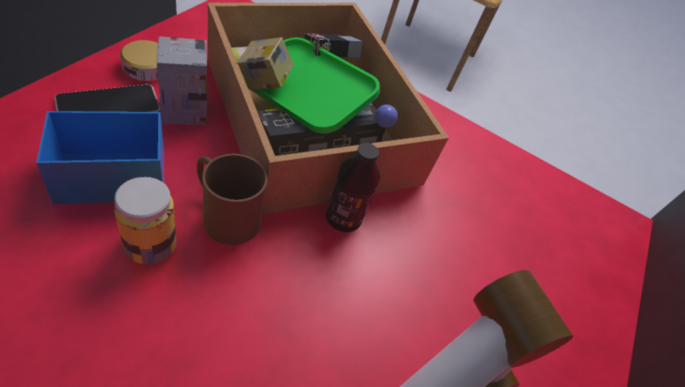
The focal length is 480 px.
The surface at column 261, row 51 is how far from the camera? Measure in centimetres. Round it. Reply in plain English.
About 78 cm.
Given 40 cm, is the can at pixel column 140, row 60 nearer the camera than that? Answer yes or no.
No
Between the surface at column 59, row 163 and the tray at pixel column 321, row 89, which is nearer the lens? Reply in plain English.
The surface at column 59, row 163, by the look of it.
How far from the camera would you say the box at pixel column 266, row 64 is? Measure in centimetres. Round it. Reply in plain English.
I'd say 76 cm.
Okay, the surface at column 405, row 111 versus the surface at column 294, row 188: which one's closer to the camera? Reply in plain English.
Closer: the surface at column 294, row 188
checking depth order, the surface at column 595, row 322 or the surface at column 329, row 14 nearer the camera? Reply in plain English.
The closer one is the surface at column 595, row 322.
